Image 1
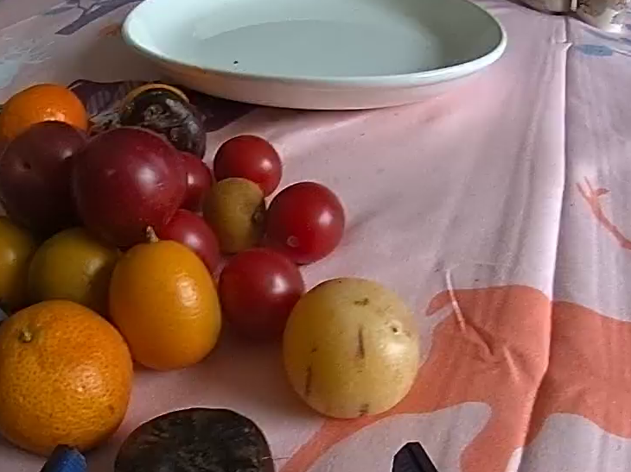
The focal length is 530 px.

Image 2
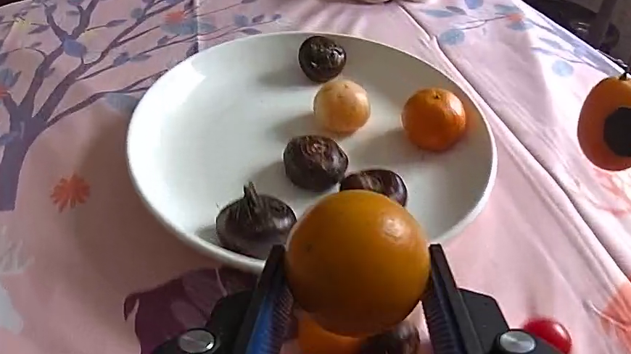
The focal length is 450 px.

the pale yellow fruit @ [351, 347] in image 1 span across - 0.040 meters
